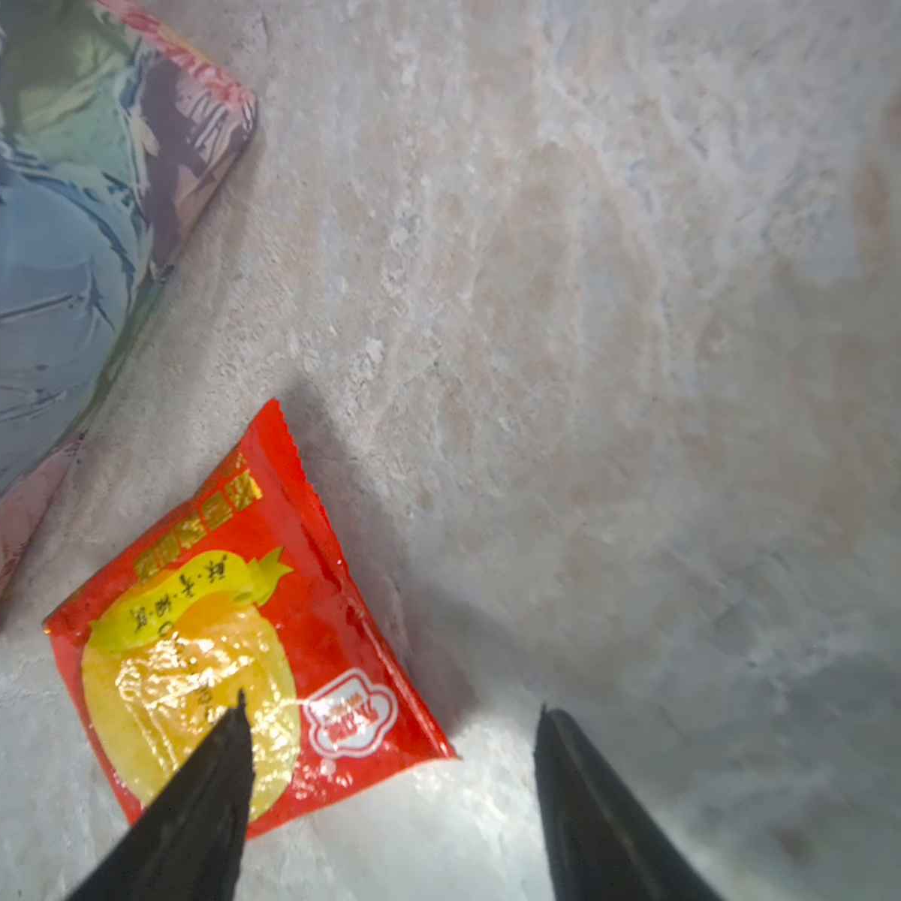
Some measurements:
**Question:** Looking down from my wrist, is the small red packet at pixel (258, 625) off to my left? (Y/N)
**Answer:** Y.

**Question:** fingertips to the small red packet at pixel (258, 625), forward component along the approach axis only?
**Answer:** 2.8 centimetres.

